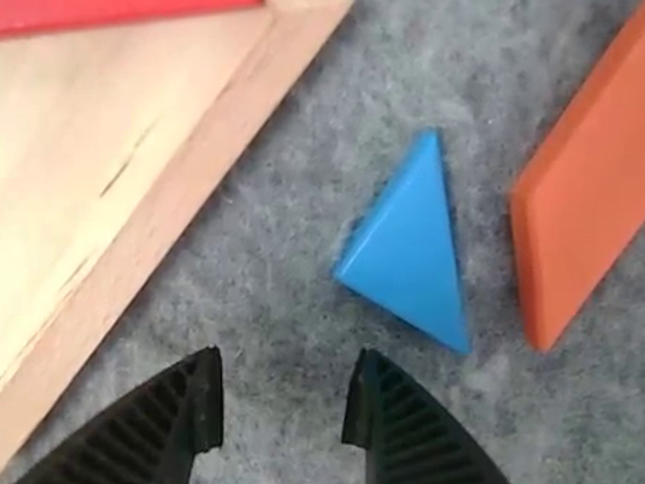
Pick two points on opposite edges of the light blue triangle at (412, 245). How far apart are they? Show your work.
Physical span ≈ 2.3 cm
Opposite edges: (340, 256), (452, 240)
Span in the image = sqrt((452 - 340)^2 + (256 - 240)^2) = 113 px
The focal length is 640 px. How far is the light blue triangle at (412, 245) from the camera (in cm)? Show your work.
Depth = focal length * physical span / span in the image = 640 * 2.3 / 113 = 13.0 cm
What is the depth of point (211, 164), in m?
0.121
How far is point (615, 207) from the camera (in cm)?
12.8
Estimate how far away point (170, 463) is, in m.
0.096
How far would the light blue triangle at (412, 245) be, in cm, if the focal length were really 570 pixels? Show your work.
Depth = focal length * physical span / span in the image = 570 * 2.3 / 113 = 11.6 cm
